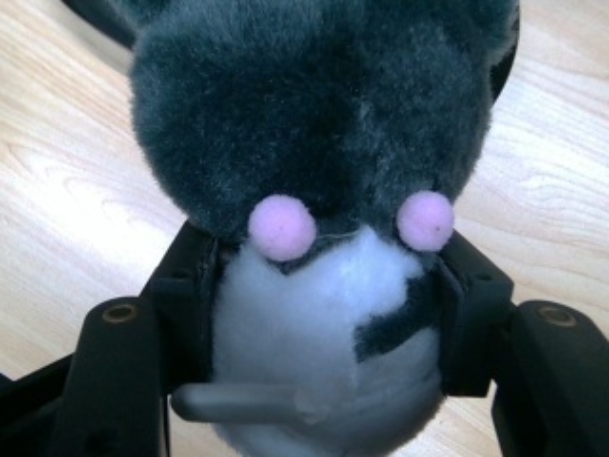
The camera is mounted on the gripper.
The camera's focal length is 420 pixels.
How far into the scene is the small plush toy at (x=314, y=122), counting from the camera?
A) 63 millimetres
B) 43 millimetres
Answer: A
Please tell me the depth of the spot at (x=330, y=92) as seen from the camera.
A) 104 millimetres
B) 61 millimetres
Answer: B
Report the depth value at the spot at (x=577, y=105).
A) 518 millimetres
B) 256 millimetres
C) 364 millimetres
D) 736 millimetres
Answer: B
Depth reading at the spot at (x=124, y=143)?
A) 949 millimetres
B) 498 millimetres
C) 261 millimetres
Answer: C
